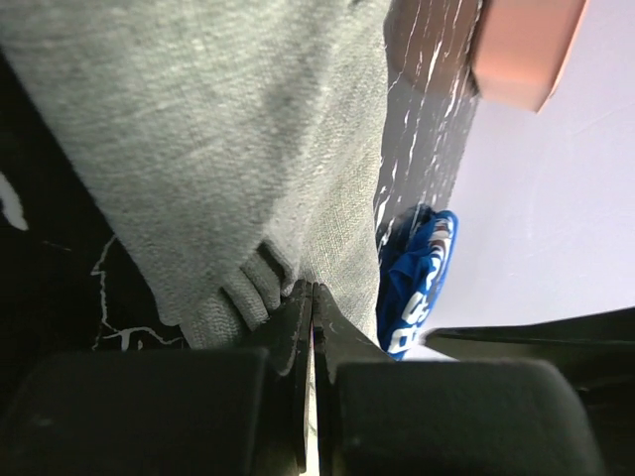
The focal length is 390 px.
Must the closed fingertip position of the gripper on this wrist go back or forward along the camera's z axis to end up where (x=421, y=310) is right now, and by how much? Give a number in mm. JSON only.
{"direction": "forward", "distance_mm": 200}

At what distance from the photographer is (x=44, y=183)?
61 millimetres

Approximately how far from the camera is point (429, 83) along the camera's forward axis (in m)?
0.271

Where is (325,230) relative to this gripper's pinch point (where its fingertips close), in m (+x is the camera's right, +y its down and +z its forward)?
(0.005, -0.024, 0.003)

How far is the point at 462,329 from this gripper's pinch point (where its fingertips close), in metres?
0.071

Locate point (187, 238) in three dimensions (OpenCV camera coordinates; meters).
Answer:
(-0.030, -0.001, 0.087)

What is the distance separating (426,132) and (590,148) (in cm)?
42.2

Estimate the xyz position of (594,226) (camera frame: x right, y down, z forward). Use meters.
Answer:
(0.431, -0.024, 0.599)

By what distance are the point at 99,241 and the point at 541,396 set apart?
7.4 cm

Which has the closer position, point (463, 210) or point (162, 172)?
point (162, 172)

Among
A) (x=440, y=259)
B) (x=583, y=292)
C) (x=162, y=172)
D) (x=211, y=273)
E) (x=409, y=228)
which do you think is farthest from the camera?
(x=583, y=292)

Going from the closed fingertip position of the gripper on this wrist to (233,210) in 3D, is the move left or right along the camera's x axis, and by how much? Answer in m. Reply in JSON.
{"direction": "left", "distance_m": 0.019}

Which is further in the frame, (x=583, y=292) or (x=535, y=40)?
(x=583, y=292)

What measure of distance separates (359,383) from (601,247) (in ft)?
2.360

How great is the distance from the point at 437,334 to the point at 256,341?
110 millimetres

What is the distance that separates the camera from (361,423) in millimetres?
31

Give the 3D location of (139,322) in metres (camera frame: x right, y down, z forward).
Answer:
(-0.042, 0.019, 0.089)

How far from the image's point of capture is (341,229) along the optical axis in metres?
0.159

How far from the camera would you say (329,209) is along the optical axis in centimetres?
15.1

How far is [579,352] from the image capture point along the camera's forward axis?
0.148 meters

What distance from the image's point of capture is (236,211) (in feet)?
0.308

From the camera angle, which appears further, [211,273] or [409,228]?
[409,228]

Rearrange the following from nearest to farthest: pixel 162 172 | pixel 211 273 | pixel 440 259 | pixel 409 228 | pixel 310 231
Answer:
pixel 162 172 < pixel 211 273 < pixel 310 231 < pixel 440 259 < pixel 409 228

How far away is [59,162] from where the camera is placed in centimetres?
6.2

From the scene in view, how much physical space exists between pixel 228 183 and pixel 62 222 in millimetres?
35

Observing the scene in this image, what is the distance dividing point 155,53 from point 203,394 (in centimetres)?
6.1

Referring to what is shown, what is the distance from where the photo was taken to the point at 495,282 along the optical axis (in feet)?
2.229
